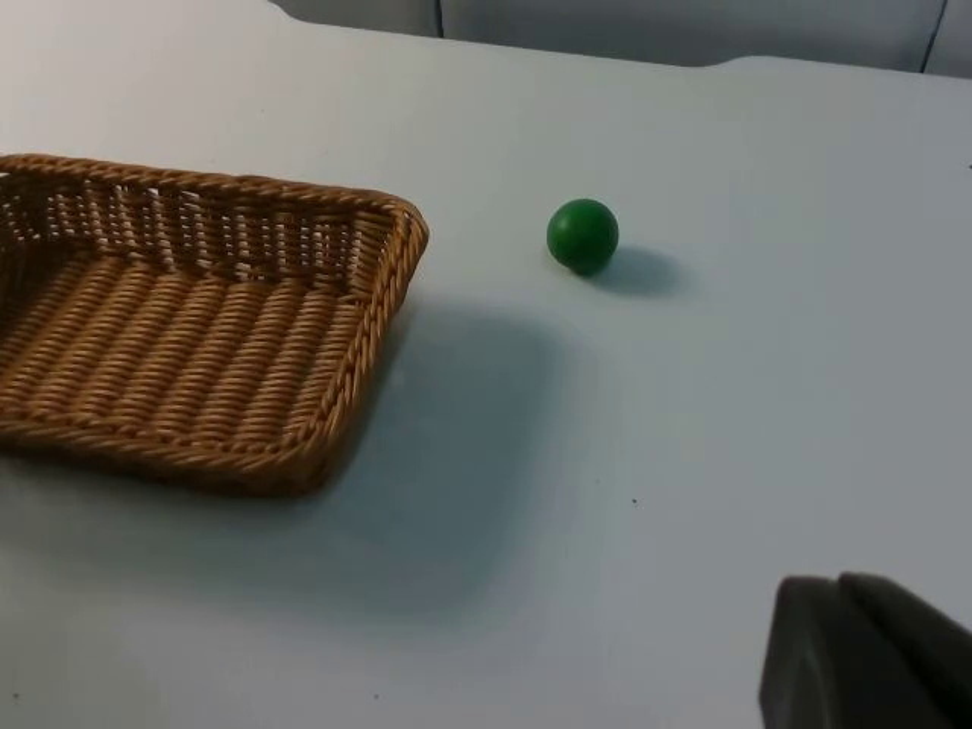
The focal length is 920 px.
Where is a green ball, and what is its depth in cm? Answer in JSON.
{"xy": [582, 228], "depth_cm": 54.7}
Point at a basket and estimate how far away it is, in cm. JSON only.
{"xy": [193, 319], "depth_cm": 54.5}
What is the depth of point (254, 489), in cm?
46.5
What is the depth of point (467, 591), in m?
0.429
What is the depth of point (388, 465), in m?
0.480
